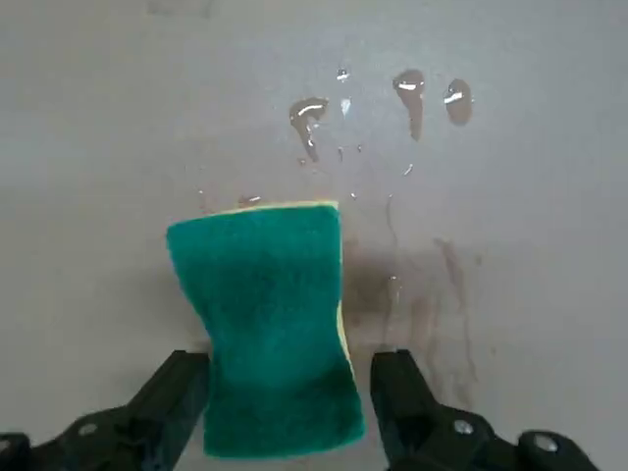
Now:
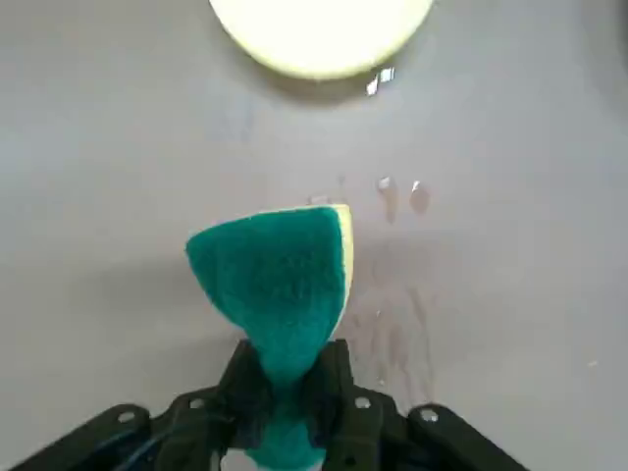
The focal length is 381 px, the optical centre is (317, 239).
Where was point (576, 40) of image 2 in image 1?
out of view
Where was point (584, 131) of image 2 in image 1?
out of view
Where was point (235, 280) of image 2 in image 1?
moved
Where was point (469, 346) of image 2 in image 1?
[542, 328]
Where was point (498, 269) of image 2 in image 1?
[592, 204]
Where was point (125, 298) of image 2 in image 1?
[36, 237]
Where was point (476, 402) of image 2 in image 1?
[551, 418]
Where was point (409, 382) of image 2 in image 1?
[445, 379]
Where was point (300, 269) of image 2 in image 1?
moved
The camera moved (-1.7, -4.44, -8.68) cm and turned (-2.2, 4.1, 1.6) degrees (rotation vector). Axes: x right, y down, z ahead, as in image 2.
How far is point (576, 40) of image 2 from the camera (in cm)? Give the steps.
Match in image 1: out of view, so can't triangulate
Estimated depth: about 23.4 cm
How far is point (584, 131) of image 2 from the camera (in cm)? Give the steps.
Match in image 1: out of view, so can't triangulate
Estimated depth: about 24.2 cm
